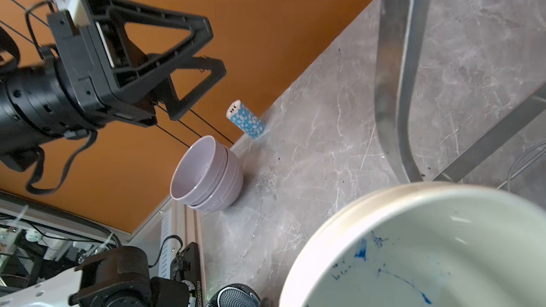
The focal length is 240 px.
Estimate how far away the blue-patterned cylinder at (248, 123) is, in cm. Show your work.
Real size ≈ 7.8 cm
Edge pixels: (230, 106), (261, 135)
Apparent size = √((261 − 230)² + (135 − 106)²) = 42 px
Distance from the camera = focal length × real size ÷ apparent size = 240 × 7.8 ÷ 42 = 44.6 cm
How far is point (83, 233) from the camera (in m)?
0.57
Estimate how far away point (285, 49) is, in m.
0.51
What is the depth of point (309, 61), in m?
0.54
